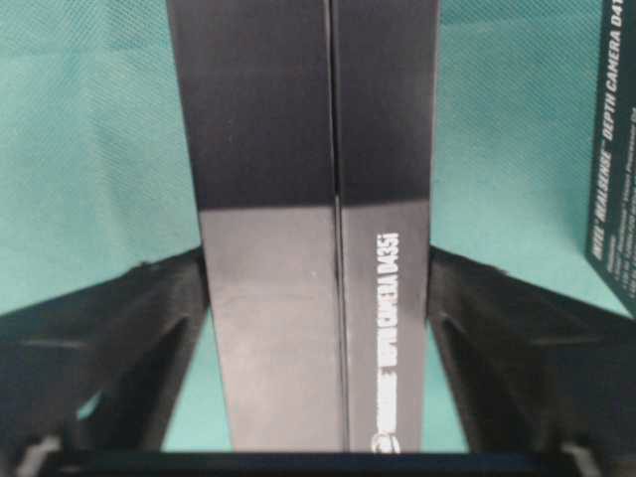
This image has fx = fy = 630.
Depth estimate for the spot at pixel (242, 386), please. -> 15.2 cm
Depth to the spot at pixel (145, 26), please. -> 20.1 cm
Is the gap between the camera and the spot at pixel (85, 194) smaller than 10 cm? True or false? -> False
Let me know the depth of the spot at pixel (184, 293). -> 13.8 cm
